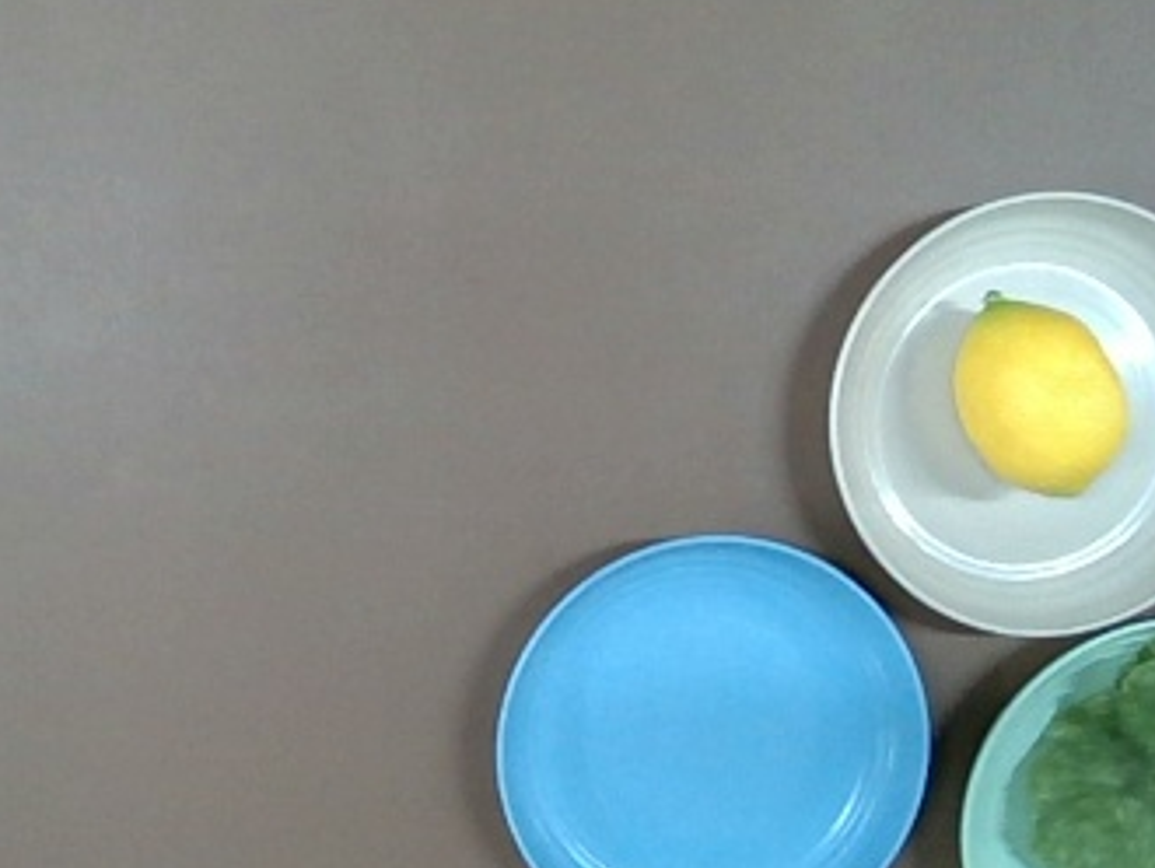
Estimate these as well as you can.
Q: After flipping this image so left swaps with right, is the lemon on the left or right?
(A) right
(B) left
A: B
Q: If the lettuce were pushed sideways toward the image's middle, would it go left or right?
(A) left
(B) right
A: A
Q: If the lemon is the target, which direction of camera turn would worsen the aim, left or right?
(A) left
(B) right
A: A
